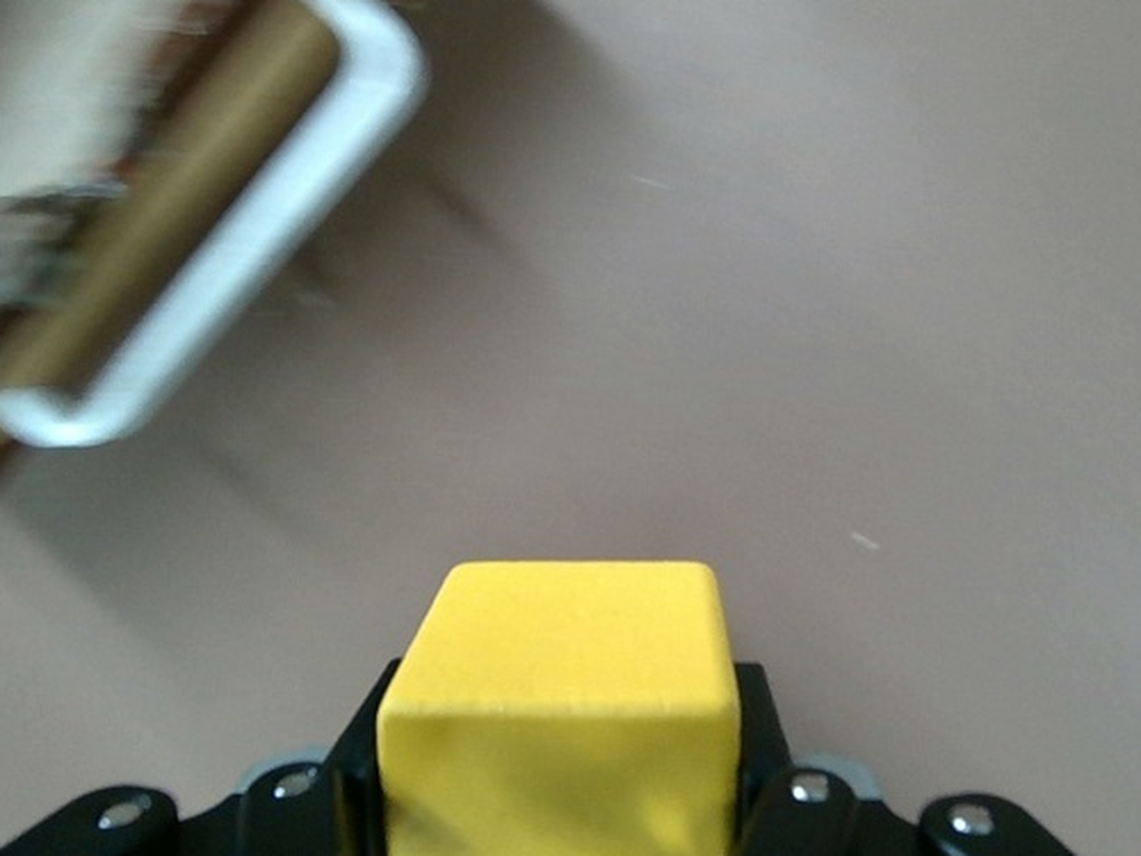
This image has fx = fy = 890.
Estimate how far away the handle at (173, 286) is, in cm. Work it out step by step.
True size ≈ 17.0 cm
Edges: (49, 446), (389, 9)
Size in the image = √((389 - 49)² + (446 - 9)²) = 554 px
Depth = focal length · true size / size in the image = 890 · 17.0 / 554 = 27.3 cm
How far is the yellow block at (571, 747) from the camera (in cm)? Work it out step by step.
True size ≈ 4.9 cm
Edges: (379, 747), (738, 747)
Size in the image = 738 - 379 = 359 px
Depth = focal length · true size / size in the image = 890 · 4.9 / 359 = 12.1 cm
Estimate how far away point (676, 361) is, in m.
0.399
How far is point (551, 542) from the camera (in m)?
0.409
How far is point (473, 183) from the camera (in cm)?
40.2
